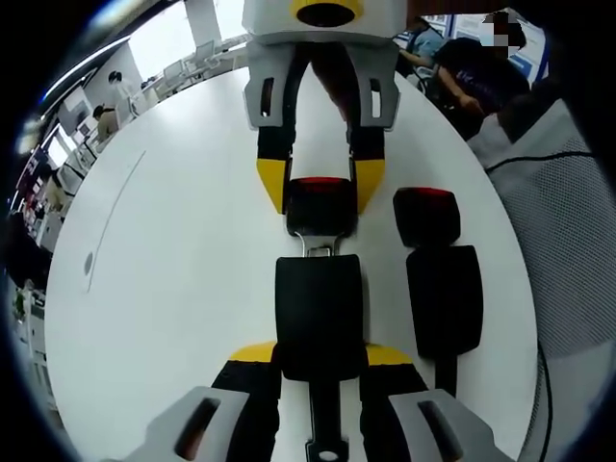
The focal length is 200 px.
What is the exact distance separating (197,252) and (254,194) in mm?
76

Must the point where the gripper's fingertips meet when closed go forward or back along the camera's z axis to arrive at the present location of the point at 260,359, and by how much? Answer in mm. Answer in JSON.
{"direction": "back", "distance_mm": 33}

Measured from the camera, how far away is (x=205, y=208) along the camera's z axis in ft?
0.599

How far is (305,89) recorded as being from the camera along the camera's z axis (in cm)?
28.7

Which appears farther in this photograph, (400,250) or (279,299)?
(400,250)

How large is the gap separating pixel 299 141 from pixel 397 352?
0.226m

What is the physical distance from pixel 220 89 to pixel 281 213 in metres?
0.453

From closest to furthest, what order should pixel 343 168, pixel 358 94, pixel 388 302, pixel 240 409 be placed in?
pixel 240 409 → pixel 358 94 → pixel 388 302 → pixel 343 168

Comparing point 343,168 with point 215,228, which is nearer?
point 215,228

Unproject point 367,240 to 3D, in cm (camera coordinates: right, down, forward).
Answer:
(3.9, -0.6, 15.9)

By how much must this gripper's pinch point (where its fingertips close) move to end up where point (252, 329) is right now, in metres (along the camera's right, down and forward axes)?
(-0.051, 0.001, 0.019)

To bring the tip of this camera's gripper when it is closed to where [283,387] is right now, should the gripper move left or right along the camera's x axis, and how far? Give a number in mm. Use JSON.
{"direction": "left", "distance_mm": 27}

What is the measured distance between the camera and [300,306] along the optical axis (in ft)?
0.361

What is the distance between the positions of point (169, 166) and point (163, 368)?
0.849 feet

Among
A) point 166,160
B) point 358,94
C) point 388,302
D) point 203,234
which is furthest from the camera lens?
point 166,160

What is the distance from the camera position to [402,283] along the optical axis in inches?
5.64

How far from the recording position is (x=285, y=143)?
0.128m

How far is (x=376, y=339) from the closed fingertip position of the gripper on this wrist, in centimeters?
4.0

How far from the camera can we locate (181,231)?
0.569 feet

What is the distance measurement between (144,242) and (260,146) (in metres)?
0.176

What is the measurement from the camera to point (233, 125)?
246 mm

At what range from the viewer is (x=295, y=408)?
11.0 cm

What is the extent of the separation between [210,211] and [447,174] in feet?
0.845

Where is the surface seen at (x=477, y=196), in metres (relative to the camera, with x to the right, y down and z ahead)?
(0.182, -0.057, 0.175)

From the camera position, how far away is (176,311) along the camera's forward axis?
14.1cm

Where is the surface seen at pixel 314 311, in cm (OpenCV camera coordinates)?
(-0.2, 3.5, 10.9)

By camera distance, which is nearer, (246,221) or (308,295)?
(308,295)
